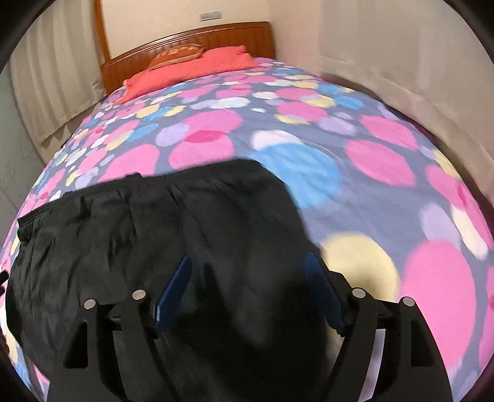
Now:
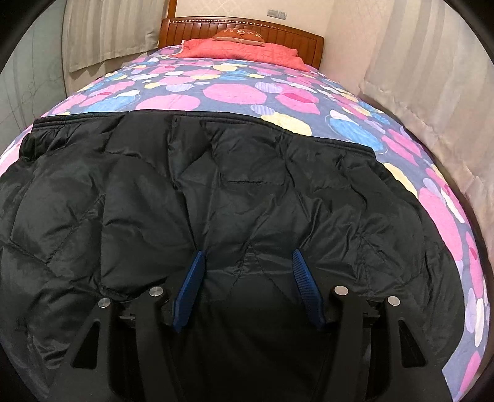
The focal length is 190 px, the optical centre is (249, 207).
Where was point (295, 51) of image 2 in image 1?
[241, 47]
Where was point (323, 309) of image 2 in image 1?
on the gripper
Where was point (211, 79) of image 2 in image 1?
[120, 146]
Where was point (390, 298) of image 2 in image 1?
on the gripper
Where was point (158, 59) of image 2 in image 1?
[103, 113]
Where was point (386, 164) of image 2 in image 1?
[336, 236]
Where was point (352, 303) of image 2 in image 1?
on the gripper
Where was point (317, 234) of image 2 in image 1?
out of view
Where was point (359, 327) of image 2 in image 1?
on the gripper
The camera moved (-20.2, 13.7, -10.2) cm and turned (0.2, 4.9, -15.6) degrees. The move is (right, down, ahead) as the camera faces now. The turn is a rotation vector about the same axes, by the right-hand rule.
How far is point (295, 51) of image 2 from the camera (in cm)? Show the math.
Same point in image 1: (241, 47)
Lens distortion: too large to triangulate
Estimated depth: about 112.9 cm
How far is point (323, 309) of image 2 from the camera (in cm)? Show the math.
Same point in image 1: it moves with the camera, so can't triangulate
Estimated depth: about 6.5 cm
